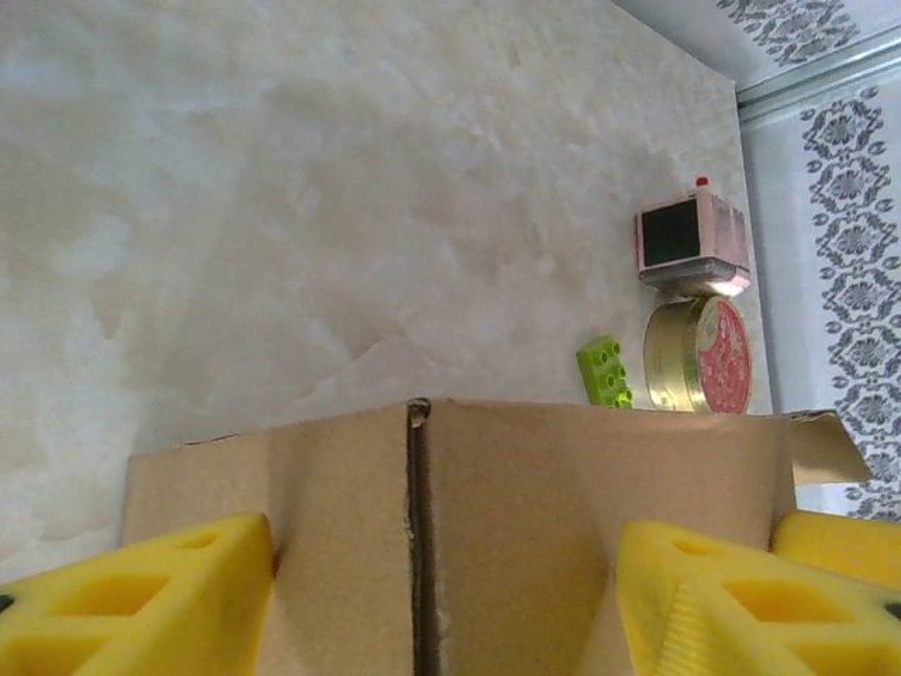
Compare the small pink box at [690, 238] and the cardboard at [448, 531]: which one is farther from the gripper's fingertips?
The small pink box
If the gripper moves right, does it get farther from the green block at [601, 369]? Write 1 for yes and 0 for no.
0
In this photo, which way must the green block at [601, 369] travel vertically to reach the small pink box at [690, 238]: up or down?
Up
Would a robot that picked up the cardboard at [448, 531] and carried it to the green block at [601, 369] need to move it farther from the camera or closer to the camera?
Farther
